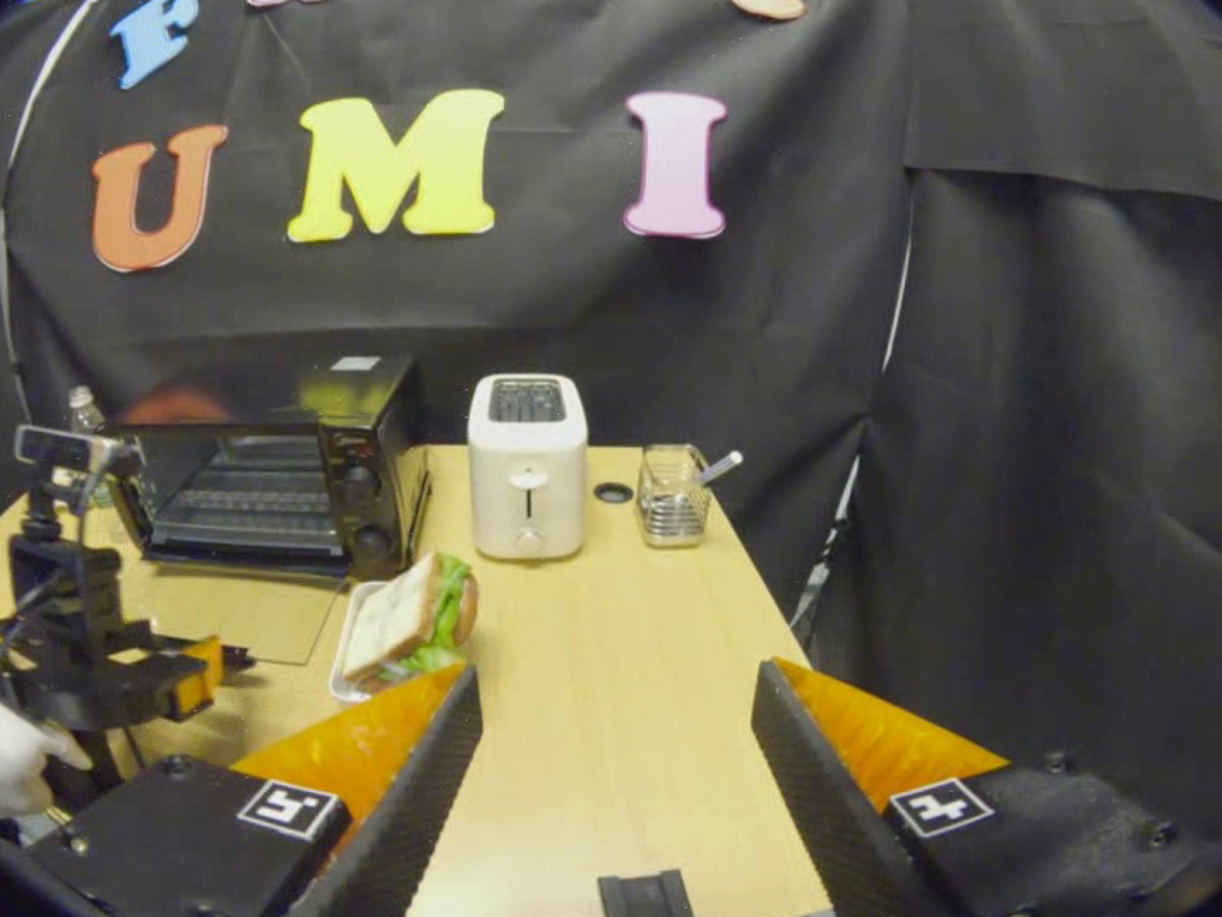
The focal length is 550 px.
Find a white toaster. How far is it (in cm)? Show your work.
Location: (527, 410)
Edges: (470, 467), (585, 467)
Span in pixels = 585 - 470 = 115 px
Physical span: about 11.7 cm
Distance from the camera = focal length * physical span / span in pixels = 550 * 11.7 / 115 = 56.0 cm
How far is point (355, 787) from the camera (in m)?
0.08
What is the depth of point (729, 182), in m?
0.80
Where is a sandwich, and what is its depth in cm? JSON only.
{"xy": [420, 612], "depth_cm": 42.2}
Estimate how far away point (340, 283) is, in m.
0.81
